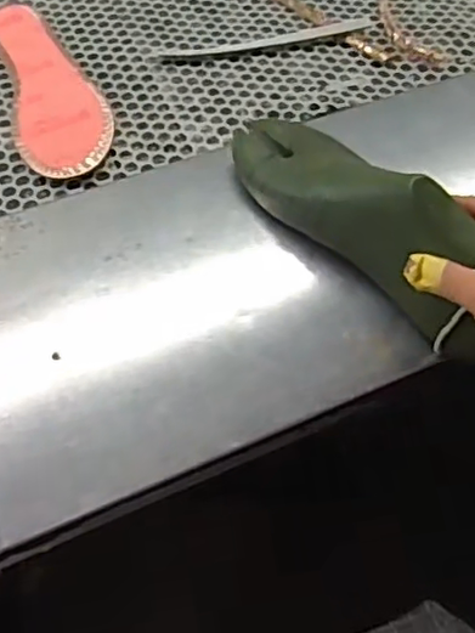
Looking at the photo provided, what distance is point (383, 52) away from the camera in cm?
73.0

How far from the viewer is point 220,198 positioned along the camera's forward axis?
1.917ft

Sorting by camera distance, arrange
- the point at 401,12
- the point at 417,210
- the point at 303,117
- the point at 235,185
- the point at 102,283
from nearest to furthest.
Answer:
1. the point at 417,210
2. the point at 102,283
3. the point at 235,185
4. the point at 303,117
5. the point at 401,12

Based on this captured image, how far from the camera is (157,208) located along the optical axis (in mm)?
575

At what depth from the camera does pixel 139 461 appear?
1.533ft

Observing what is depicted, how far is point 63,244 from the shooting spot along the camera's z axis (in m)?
0.550

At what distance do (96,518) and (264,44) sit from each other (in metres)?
0.489

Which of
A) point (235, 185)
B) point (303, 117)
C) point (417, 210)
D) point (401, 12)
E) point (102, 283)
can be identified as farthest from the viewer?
point (401, 12)

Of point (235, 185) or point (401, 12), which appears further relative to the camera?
point (401, 12)

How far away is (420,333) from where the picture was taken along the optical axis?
0.513 meters

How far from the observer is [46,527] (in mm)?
456

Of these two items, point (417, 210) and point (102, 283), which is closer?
point (417, 210)

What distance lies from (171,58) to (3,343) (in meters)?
0.353

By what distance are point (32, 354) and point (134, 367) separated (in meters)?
0.072

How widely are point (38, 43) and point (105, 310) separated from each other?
34.2cm

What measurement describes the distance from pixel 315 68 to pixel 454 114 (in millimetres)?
156

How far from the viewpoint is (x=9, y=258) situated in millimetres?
547

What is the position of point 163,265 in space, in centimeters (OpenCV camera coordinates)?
(-5.5, -3.9, 54.4)

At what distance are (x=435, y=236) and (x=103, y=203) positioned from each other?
0.260 metres

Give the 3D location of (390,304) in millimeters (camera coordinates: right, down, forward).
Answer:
(107, -10, 520)

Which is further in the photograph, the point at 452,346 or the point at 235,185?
the point at 235,185

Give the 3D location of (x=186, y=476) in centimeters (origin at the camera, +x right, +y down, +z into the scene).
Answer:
(-3.2, 9.8, 47.8)

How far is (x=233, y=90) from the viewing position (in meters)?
0.687
